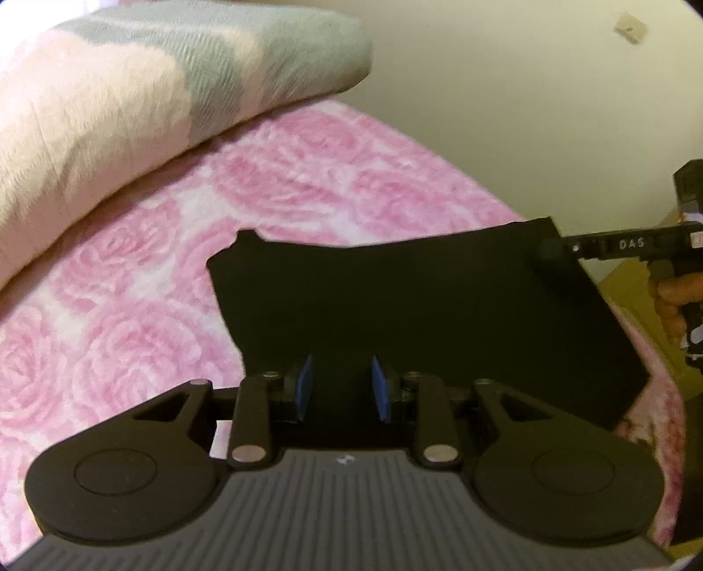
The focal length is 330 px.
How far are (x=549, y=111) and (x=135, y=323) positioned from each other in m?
1.210

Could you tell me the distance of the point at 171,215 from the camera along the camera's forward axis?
0.262 meters

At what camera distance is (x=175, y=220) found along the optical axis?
0.260 meters

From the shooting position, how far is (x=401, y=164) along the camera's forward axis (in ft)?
1.182

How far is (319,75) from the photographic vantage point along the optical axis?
1.203 feet

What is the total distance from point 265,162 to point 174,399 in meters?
0.288

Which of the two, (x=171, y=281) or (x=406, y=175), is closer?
(x=171, y=281)

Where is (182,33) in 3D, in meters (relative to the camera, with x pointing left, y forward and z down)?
(0.186, 0.248, -0.288)

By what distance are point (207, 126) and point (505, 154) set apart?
3.662 ft

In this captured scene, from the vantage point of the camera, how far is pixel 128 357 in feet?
0.620

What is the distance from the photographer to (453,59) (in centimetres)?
92.4

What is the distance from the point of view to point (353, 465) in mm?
61

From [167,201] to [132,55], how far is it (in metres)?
0.166

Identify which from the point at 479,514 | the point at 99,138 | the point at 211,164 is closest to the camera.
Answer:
the point at 479,514

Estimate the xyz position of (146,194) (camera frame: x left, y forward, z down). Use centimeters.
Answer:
(19.5, 26.7, -9.1)

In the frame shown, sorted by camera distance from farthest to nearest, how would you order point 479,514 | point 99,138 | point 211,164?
point 211,164 > point 99,138 > point 479,514

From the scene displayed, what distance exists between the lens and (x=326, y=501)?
0.050 m

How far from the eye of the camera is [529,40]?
700mm

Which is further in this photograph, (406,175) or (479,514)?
(406,175)

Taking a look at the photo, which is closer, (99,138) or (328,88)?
(99,138)

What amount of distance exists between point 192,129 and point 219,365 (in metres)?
0.223

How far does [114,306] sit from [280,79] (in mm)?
297

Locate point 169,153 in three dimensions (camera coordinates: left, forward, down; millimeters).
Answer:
(171, 263, -130)
